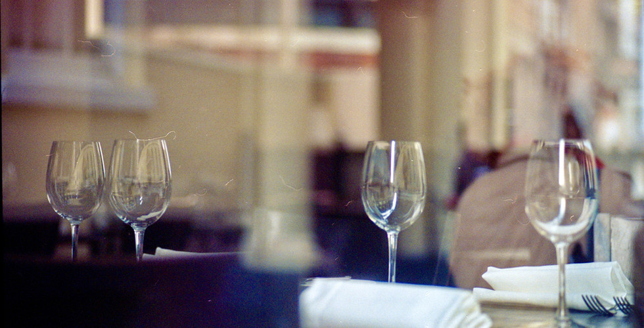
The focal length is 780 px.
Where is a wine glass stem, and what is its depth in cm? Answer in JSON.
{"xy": [392, 254], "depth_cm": 101.1}
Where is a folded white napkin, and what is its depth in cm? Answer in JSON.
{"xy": [548, 284], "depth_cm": 93.6}
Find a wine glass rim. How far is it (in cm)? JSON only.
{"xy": [561, 140], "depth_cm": 86.2}
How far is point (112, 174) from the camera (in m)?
0.981
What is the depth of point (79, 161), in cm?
99.9
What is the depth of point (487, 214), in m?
1.490
